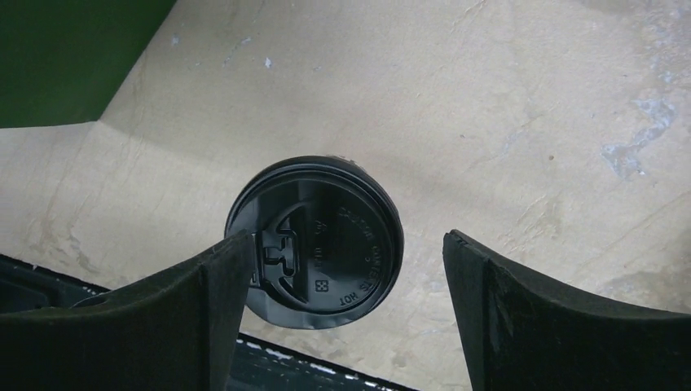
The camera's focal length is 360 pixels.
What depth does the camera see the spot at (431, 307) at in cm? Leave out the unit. 30.0
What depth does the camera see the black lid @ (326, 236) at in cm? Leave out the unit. 16.1
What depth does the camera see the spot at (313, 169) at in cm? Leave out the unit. 15.5
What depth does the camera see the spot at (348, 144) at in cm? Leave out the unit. 27.0
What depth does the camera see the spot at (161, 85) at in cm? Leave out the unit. 26.9
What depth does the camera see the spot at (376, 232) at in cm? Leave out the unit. 16.1
